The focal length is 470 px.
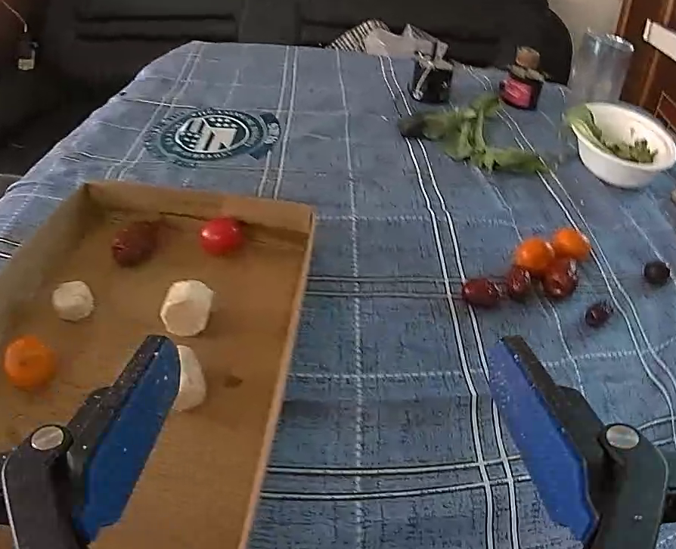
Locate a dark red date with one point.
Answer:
[133,243]

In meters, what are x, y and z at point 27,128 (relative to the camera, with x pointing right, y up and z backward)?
(-0.981, 0.425, -1.174)

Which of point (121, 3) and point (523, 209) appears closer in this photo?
point (523, 209)

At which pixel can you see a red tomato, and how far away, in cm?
(222, 235), 34.2 cm

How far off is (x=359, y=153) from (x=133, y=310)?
0.969 ft

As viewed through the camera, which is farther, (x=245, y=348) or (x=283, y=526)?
(x=245, y=348)

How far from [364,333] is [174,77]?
501 mm

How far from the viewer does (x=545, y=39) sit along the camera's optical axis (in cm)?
123.7

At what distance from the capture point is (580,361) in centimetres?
30.6

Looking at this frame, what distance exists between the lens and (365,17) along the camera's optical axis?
1251 millimetres

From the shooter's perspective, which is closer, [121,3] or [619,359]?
[619,359]

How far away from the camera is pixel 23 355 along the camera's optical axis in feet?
0.754

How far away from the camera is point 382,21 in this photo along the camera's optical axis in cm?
123.9

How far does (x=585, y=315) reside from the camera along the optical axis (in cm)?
33.9

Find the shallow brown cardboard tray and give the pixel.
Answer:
(256, 448)

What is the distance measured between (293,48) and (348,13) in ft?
2.189

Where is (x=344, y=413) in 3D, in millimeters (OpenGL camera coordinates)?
(4, -83, -270)

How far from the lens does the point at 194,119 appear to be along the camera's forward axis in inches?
20.43

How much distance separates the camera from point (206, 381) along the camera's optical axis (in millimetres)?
270

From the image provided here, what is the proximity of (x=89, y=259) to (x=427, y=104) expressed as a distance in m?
0.477
